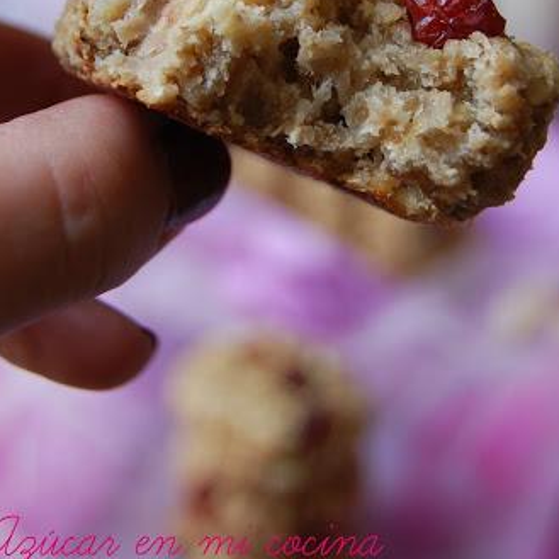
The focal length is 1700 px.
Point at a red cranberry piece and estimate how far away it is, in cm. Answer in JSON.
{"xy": [449, 9], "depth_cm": 21.8}
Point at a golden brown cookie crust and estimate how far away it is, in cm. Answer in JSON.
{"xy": [303, 58], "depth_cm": 21.5}
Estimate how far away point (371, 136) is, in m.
0.213
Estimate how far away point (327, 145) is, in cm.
21.4
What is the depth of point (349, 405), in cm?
31.5
